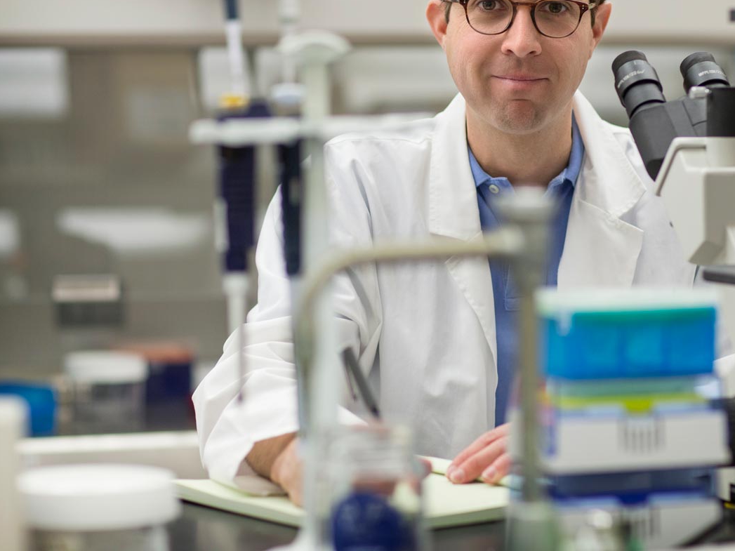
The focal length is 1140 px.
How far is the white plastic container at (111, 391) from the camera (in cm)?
222.5
